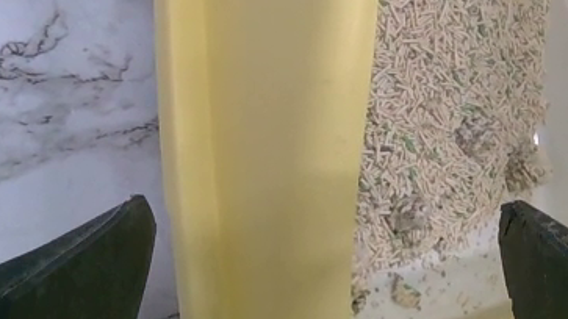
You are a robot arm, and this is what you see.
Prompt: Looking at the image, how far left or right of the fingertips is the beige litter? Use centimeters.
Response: right: 6.5 centimetres

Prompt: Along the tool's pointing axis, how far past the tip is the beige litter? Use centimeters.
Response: 14.8 centimetres

